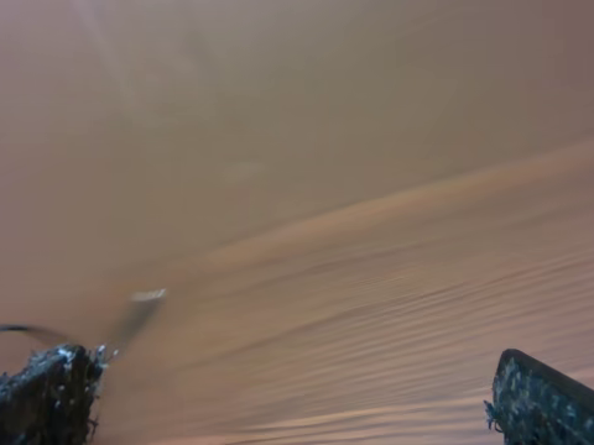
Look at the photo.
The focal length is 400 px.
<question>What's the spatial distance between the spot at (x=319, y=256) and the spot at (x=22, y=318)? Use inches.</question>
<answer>~20.2 in</answer>
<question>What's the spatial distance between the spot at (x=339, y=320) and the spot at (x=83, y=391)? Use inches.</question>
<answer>~13.0 in</answer>
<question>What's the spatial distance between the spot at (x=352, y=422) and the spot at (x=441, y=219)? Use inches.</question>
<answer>~11.6 in</answer>
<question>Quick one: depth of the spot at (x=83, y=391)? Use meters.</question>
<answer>~0.085 m</answer>
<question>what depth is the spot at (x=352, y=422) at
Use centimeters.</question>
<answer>~29.3 cm</answer>
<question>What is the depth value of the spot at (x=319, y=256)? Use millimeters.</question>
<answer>~522 mm</answer>
